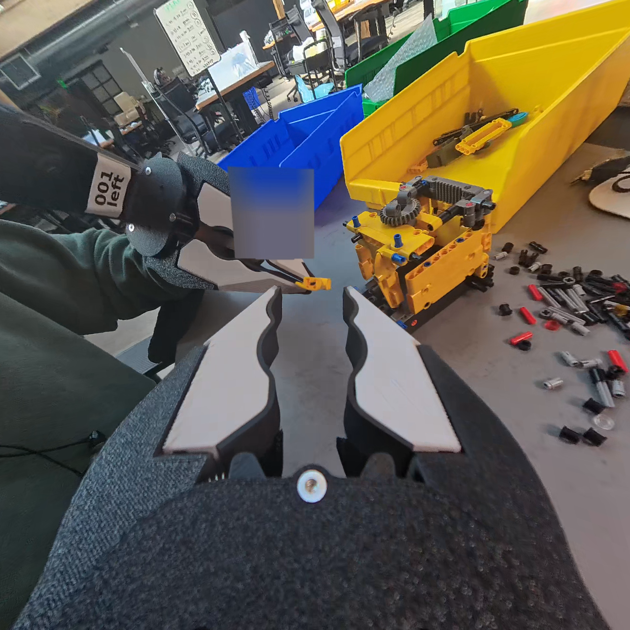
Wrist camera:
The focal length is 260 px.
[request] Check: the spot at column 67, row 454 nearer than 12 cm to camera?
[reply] no
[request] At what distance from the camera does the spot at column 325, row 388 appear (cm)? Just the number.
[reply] 24
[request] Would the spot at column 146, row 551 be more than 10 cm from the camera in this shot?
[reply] no
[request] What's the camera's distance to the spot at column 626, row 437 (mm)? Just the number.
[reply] 152
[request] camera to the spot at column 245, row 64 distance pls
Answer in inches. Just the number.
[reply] 88
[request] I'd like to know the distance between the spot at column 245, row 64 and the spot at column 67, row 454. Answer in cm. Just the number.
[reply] 303
